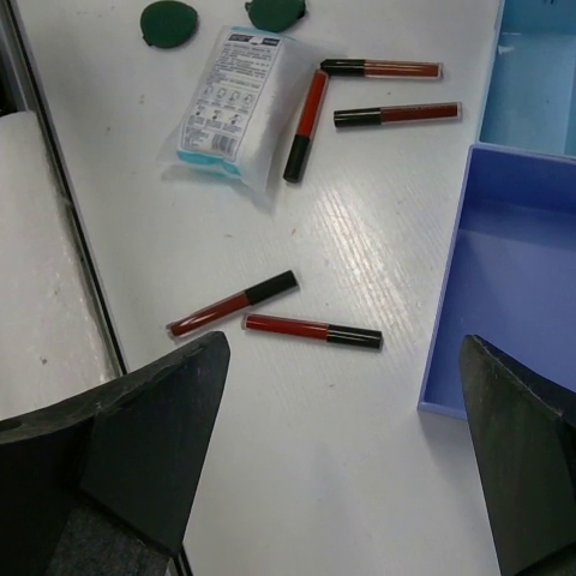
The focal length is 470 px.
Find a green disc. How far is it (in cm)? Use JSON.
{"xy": [169, 21], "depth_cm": 43.8}
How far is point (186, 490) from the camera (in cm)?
11.8
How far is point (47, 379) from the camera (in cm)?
35.5
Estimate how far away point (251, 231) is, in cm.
37.6
